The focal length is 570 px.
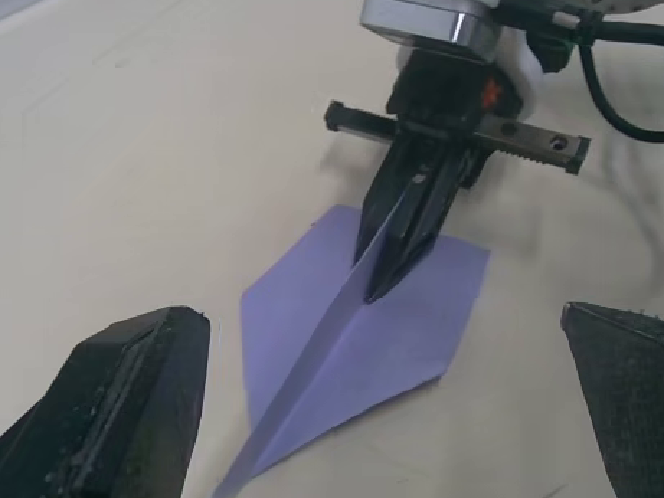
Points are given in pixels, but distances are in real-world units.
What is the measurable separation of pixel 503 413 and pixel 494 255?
0.077m

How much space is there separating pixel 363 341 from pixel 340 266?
0.039 m

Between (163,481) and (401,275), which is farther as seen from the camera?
(401,275)

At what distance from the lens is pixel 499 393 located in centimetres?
20.0

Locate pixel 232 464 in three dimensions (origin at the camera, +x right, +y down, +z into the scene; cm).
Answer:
(-3.3, 7.1, 18.5)

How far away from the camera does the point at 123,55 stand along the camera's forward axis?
0.401 meters

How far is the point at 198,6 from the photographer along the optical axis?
454mm

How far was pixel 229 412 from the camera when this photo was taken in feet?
0.647

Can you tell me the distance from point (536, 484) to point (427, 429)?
38 millimetres

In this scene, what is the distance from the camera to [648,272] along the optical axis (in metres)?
0.240

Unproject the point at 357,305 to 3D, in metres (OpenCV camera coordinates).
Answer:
(0.011, 0.023, 0.232)

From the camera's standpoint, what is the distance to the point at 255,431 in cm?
19.2

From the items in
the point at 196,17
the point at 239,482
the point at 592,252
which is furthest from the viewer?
the point at 196,17

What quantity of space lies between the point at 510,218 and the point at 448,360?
8.6 centimetres

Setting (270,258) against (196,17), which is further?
(196,17)

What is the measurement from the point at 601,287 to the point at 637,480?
0.174 meters

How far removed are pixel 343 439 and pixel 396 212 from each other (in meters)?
0.094

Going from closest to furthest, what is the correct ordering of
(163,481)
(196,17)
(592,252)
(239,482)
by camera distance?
(163,481)
(239,482)
(592,252)
(196,17)

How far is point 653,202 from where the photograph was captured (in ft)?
0.888

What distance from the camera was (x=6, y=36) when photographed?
443 mm

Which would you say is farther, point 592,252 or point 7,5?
point 7,5

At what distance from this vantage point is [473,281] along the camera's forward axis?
0.238m

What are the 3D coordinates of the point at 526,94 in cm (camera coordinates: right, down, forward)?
(8.8, -7.0, 25.8)
